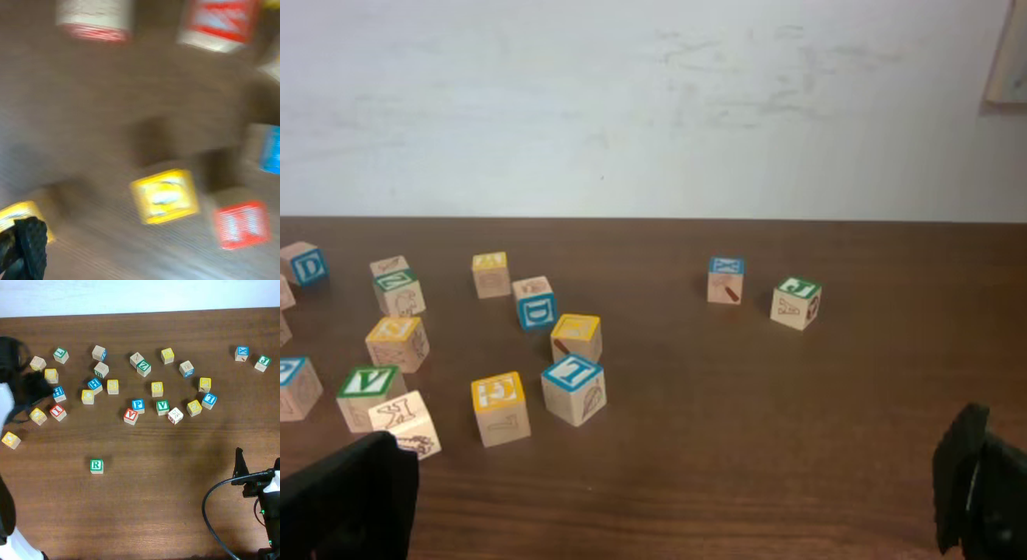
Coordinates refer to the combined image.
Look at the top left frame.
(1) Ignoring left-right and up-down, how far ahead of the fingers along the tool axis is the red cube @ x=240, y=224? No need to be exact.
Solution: 6 centimeters
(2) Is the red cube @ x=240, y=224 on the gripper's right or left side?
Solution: right
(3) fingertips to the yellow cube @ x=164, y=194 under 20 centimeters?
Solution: yes
